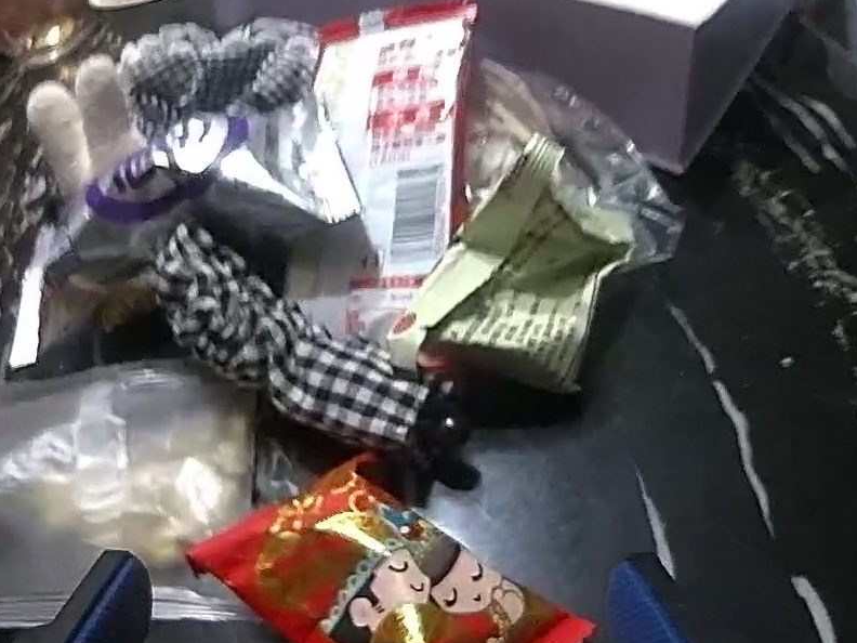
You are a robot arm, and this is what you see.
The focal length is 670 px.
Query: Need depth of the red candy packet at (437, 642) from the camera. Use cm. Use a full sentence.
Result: Relative to the camera, the red candy packet at (437, 642) sits at a depth of 11.1 centimetres.
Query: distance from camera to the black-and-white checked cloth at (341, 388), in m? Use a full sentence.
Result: The black-and-white checked cloth at (341, 388) sits 0.154 metres from the camera.
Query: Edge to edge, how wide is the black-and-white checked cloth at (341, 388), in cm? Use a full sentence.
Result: Width-wise, the black-and-white checked cloth at (341, 388) comes in at 2.2 centimetres.
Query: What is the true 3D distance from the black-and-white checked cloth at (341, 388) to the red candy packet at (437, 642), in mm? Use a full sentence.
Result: The distance from the black-and-white checked cloth at (341, 388) to the red candy packet at (437, 642) is 65 millimetres.
